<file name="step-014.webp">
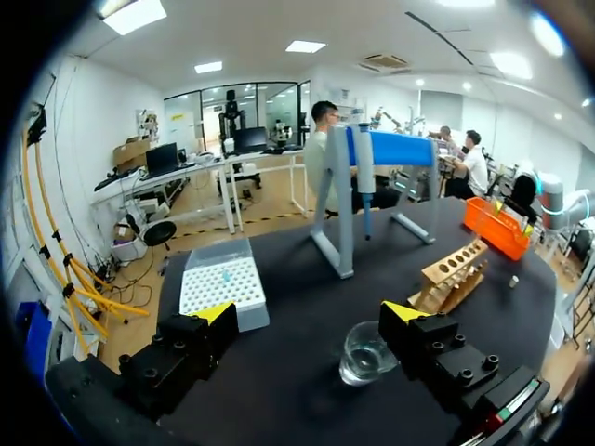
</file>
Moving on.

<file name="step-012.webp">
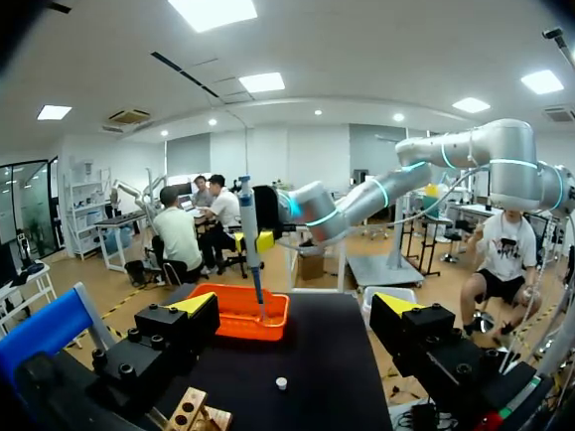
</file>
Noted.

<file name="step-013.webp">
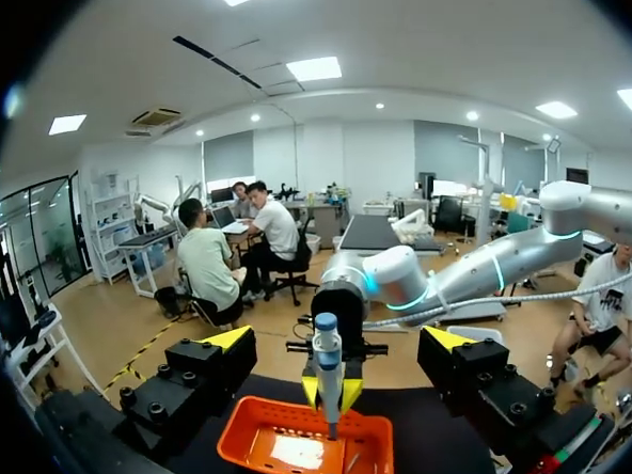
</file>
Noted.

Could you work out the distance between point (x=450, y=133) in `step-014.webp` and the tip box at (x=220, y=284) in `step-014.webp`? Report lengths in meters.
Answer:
3.45 metres
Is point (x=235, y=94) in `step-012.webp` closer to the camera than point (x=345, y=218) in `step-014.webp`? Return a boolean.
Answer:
false
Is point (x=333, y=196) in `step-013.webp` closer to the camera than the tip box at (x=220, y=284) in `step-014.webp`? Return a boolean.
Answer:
false
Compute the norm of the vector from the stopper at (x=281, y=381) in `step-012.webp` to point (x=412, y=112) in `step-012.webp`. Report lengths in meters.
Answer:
4.78 metres
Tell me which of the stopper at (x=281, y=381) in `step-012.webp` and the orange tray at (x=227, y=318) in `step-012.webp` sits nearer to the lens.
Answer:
the stopper
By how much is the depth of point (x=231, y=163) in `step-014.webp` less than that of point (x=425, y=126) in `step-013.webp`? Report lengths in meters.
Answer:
2.66 metres
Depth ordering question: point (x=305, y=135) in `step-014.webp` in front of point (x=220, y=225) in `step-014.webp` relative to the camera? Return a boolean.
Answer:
false
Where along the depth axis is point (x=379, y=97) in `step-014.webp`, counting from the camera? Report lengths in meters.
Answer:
4.26 metres
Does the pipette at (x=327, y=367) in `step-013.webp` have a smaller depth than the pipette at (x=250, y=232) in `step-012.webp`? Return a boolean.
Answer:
true
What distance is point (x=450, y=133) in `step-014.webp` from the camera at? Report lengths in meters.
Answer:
2.18 metres
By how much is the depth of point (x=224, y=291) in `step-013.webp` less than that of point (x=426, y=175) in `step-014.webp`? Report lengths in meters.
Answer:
1.07 metres
